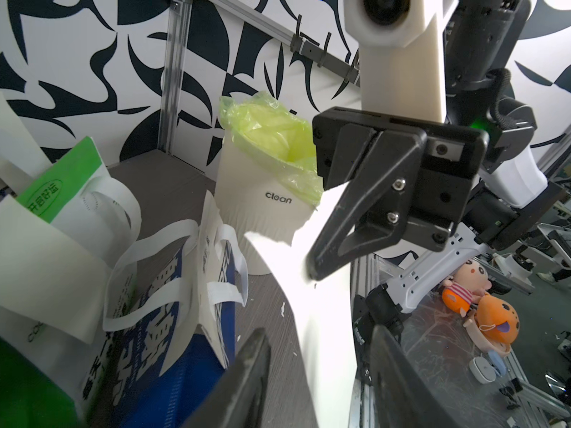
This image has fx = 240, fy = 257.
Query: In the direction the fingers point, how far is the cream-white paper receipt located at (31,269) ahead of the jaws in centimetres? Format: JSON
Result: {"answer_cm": 8.9}
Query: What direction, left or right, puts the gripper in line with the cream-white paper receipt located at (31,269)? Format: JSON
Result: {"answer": "left"}
